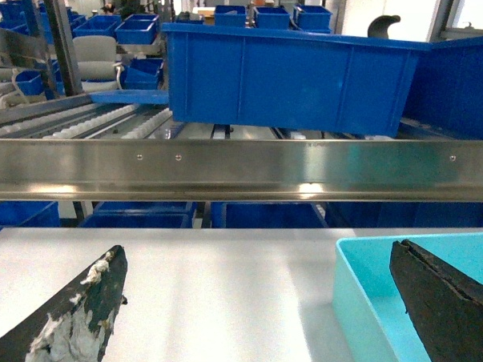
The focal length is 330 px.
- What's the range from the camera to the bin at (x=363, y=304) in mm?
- 313 mm
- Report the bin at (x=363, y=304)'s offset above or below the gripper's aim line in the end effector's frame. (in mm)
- down by 191 mm
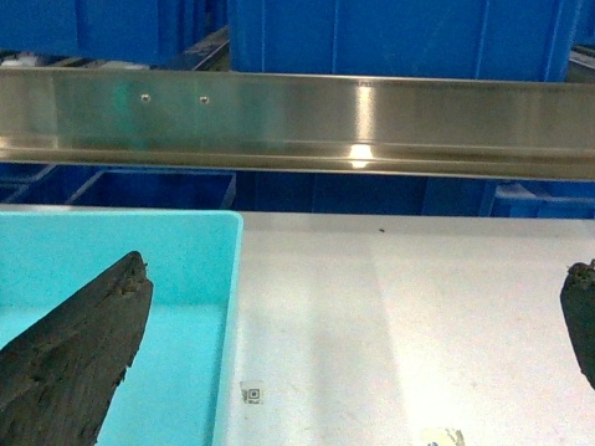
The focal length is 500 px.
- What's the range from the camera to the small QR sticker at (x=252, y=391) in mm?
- 375 mm
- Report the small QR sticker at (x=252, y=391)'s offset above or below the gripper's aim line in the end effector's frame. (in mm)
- down by 271 mm
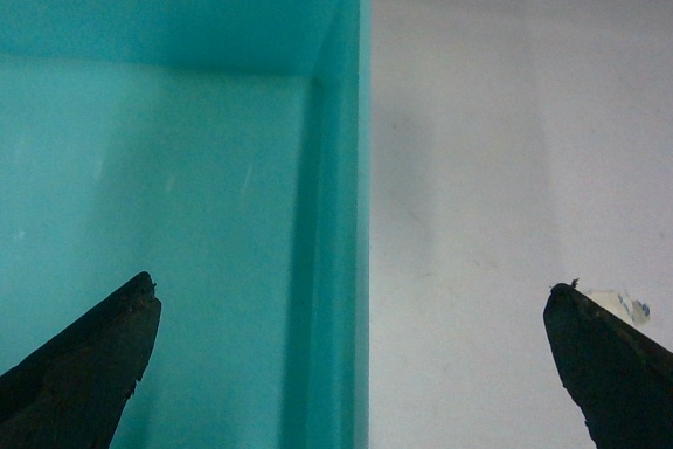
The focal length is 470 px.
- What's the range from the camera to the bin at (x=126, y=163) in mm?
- 255 mm
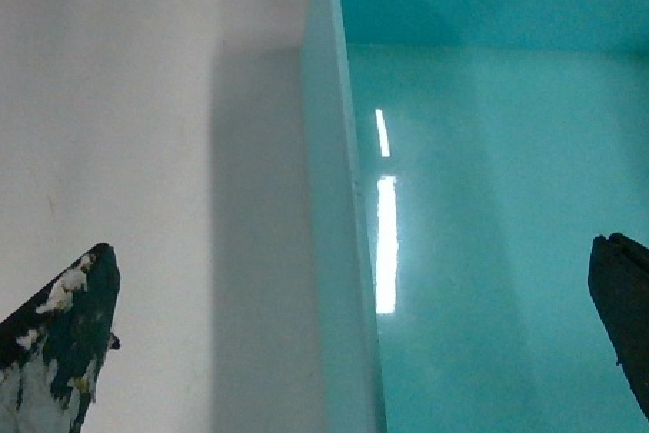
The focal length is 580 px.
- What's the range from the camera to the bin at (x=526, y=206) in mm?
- 281 mm
